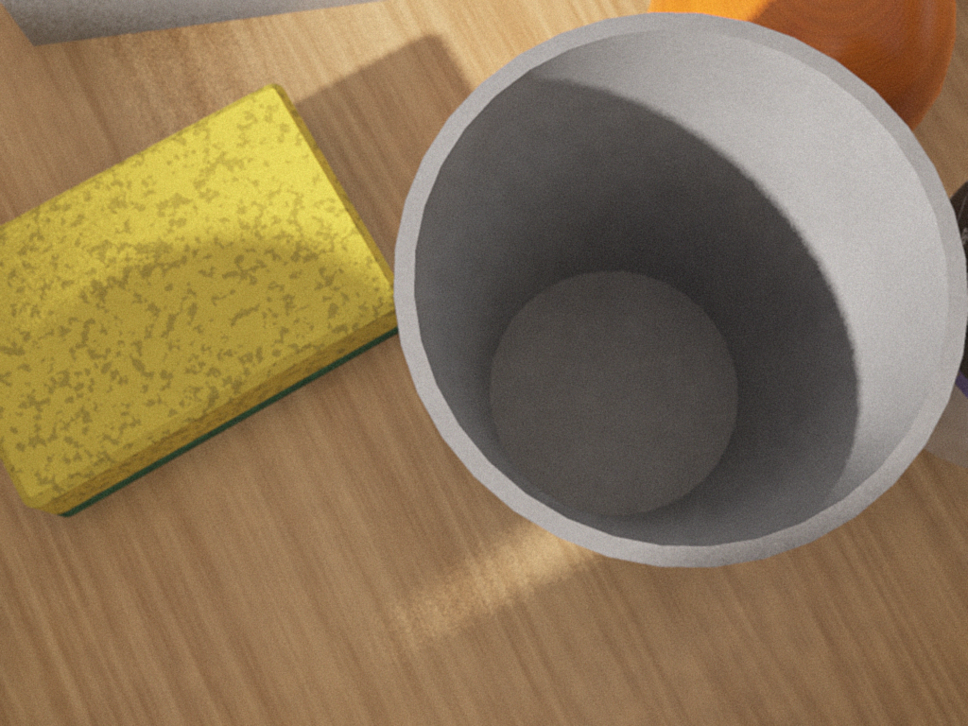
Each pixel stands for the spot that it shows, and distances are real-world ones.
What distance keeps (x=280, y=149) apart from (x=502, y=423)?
76mm

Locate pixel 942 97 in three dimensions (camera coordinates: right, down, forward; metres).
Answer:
(0.108, -0.062, 0.309)

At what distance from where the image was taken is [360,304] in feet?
0.89

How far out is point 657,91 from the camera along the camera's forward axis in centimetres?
22.3

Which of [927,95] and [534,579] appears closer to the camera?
[927,95]

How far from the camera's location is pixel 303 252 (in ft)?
0.90

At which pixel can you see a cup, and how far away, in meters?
(681, 289), 0.293 meters

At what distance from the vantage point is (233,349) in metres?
0.27

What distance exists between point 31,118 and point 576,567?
162 millimetres

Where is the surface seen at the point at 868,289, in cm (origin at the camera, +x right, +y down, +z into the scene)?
(6.6, -1.3, 22.5)

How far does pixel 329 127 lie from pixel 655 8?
0.08m

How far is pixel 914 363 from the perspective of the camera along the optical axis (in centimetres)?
20.5

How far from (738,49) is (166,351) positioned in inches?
5.12

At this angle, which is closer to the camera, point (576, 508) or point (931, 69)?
point (931, 69)

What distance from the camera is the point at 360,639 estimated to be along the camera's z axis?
0.923ft

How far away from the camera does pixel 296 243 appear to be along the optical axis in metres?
0.27

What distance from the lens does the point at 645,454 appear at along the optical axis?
286 mm
